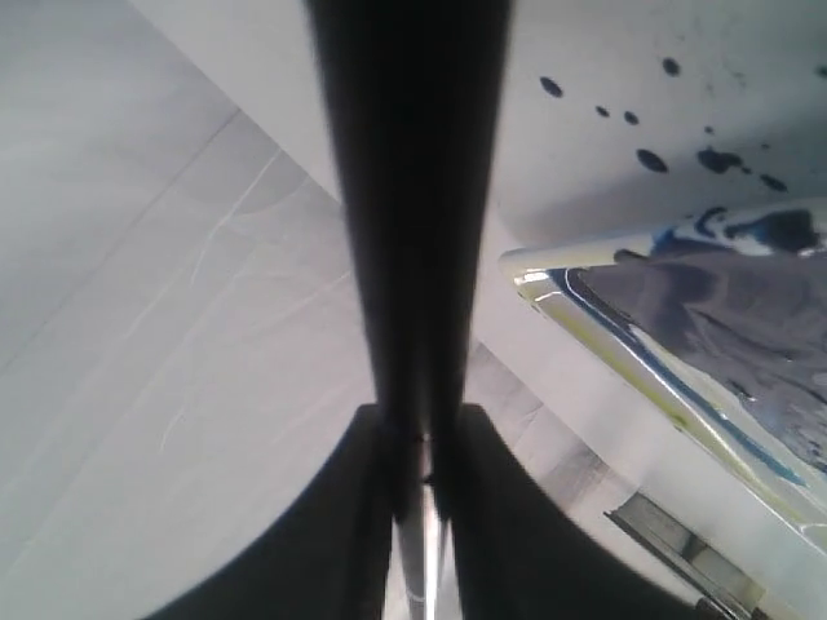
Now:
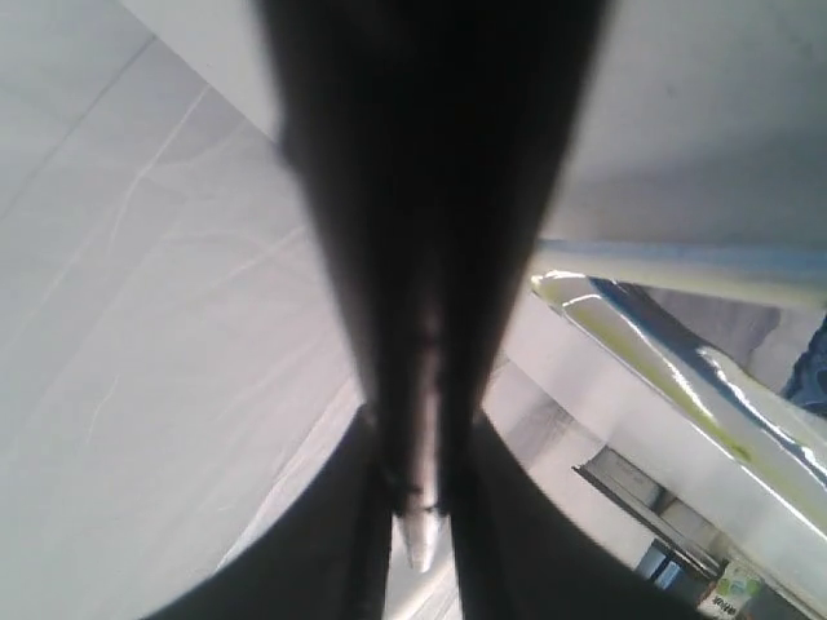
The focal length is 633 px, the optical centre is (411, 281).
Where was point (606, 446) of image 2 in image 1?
[637, 492]
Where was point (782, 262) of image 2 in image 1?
[601, 241]
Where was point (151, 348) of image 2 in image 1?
[220, 371]
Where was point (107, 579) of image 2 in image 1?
[168, 585]
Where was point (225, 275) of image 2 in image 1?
[284, 310]
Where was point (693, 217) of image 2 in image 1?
[589, 229]
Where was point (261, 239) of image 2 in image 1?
[316, 280]
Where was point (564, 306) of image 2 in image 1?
[537, 302]
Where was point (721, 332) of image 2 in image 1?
[635, 313]
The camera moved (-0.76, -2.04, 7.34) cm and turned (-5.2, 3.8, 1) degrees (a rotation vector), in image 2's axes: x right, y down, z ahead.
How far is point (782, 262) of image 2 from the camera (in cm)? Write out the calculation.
Same point in image 1: (601, 241)
Lens distortion: small
Without the rotation = (601, 241) rotated by (5.2, -3.8, -1) degrees = (556, 181)
Parallax in x = 556 - 782 = -226 px
Pixels from centre = 556 - 411 = 145 px
Depth = (focal length * move right - pixels from centre * move ahead) / parallax = (633 * (-0.76) - 145 * 7.34) / (-226) = (-481.08 - 1064.3) / (-226) = -1545.38 / (-226) = 6.8 cm
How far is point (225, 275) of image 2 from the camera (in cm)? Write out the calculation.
Same point in image 1: (284, 310)
Lens distortion: small
Without the rotation = (284, 310) rotated by (5.2, -3.8, -1) degrees = (240, 255)
Parallax in y = 255 - 275 = -20 px
Pixels from centre = 255 - 281 = -26 px
Depth = (focal length * move down - pixels from centre * move ahead) / parallax = (633 * (-2.04) - (-26) * 7.34) / (-20) = (-1291.32 - (-190.84)) / (-20) = -1100.48 / (-20) = 55.0 cm
